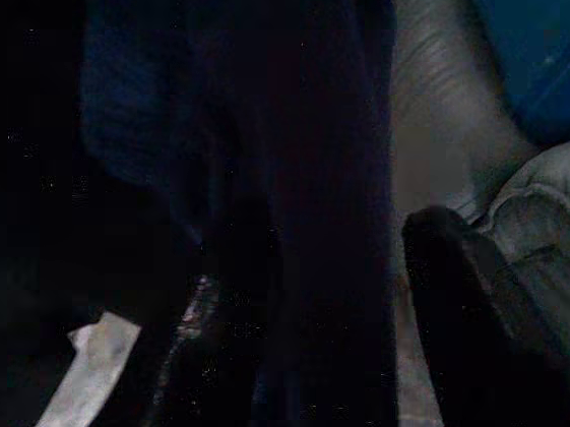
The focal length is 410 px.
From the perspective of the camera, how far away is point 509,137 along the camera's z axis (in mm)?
396

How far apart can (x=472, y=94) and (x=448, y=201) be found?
117 mm

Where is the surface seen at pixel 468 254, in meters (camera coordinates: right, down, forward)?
(0.033, 0.007, 0.073)

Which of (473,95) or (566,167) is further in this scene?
(473,95)

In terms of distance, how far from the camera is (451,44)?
17.86 inches

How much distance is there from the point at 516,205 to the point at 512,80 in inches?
4.98

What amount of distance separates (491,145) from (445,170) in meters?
0.054

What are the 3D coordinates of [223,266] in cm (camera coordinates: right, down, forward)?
(-1.0, 0.9, 7.1)

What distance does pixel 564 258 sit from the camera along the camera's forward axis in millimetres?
316

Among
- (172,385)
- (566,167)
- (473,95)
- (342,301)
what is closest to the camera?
(172,385)

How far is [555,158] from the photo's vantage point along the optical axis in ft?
1.101

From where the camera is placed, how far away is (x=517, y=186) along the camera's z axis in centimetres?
36.7

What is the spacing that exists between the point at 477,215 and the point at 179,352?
0.431 m

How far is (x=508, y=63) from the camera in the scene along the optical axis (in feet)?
1.295

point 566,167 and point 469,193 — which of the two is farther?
point 469,193

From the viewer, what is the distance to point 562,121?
0.342 m

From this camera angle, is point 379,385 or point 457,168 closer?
point 379,385

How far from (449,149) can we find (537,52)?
0.403ft

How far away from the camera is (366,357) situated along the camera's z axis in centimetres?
7.6

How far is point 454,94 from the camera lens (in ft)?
1.443

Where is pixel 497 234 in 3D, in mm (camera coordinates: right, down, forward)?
(214, 21, 408)

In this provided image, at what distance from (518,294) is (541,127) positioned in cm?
36.7

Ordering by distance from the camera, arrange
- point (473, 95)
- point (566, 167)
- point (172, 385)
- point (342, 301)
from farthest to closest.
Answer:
point (473, 95) → point (566, 167) → point (342, 301) → point (172, 385)
